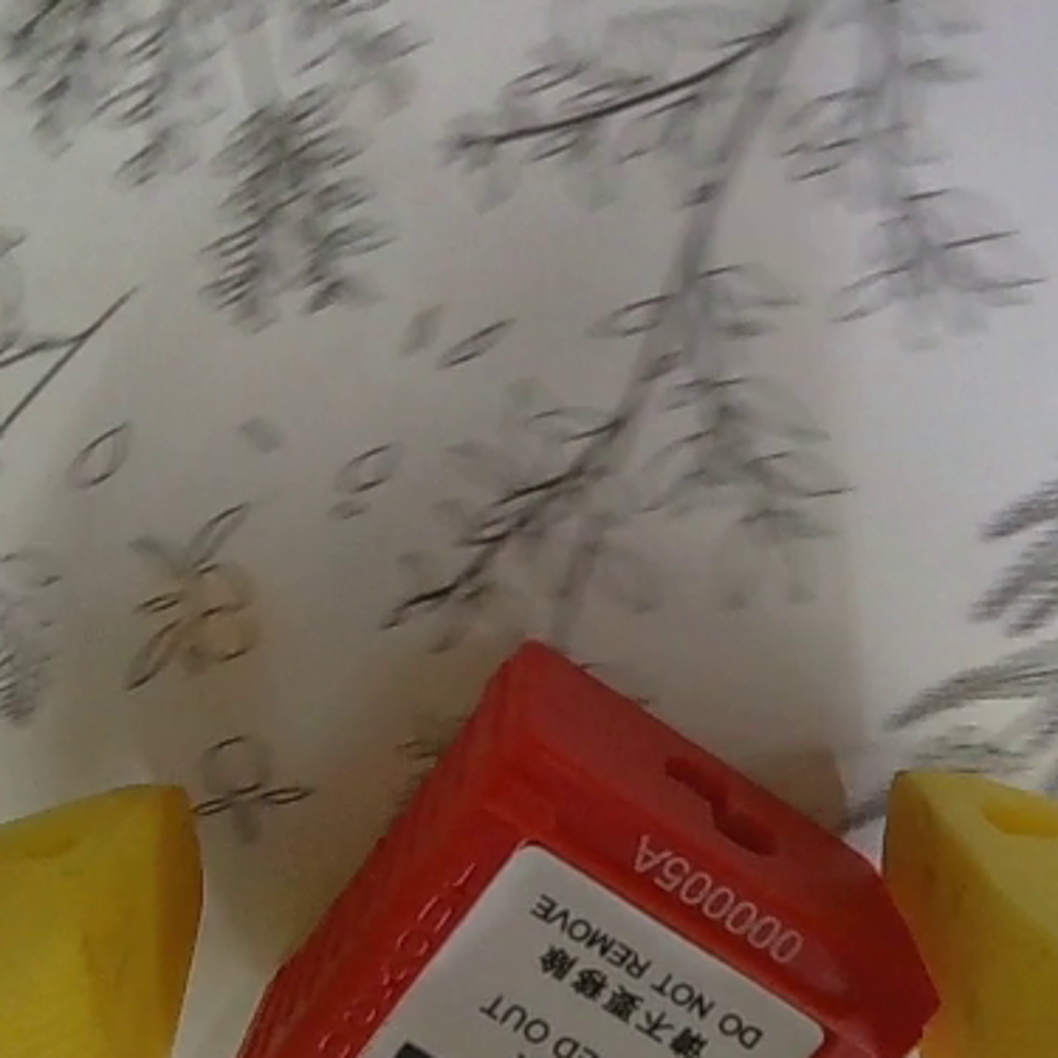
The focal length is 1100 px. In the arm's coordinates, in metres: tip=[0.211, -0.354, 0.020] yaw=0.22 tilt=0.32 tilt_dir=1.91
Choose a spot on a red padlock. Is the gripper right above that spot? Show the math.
Red padlock: pixel (588, 938)
Where the gripper would land: (532, 832)
Offset right in the picture ≈ 0.005 m
Offset up in the picture ≈ -0.001 m
Picture right, in the arm's axes = (cos(yaw), sin(yaw)) = (cos(0.22), sin(0.22)) = (0.976, 0.218)
Picture up, in the arm's axes = (-sin(yaw), cos(yaw)) = (-0.218, 0.976)
Move = offset right × picture right + offset up × picture up = 0.005 × (0.976, 0.218) + (-0.001) × (-0.218, 0.976) = (0.005, 0.000) m
Goal = tip + move = (0.211, -0.354) + (0.005, 0.000) = (0.216, -0.354) m
Distance to move = √(0.005² + 0.000²) = 0.005 m
Lined up (within 0.02 m)? 0.005 < 0.02, so yes
